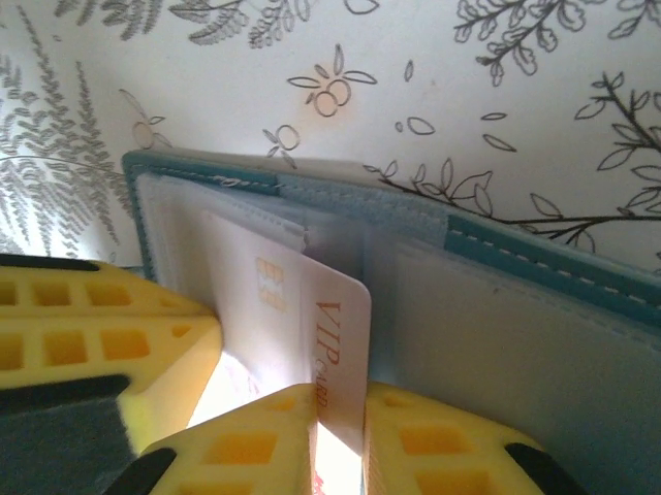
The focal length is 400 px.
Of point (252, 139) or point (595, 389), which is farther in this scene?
point (252, 139)

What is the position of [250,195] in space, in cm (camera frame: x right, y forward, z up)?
(-2.0, 9.6, 1.2)

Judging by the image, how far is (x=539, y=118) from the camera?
2.48 inches

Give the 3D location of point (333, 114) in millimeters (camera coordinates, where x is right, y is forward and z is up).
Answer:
(0, 82, 27)

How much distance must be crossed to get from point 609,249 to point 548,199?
12 mm

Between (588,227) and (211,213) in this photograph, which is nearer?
(588,227)

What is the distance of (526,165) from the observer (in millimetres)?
67

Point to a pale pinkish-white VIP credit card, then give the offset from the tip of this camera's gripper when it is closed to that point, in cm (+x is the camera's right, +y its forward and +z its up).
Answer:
[310, 320], offset (-0.6, -0.6, 2.0)

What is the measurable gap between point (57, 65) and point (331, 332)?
0.12 m

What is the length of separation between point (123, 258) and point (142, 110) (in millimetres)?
62

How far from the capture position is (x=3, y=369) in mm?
77

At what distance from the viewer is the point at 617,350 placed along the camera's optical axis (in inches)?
2.47

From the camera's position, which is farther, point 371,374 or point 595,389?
point 371,374

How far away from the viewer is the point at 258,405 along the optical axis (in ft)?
0.26

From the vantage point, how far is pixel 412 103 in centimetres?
7.3

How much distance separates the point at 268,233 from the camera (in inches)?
3.53

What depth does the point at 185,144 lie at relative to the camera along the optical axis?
0.354ft

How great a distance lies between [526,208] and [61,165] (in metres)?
0.16
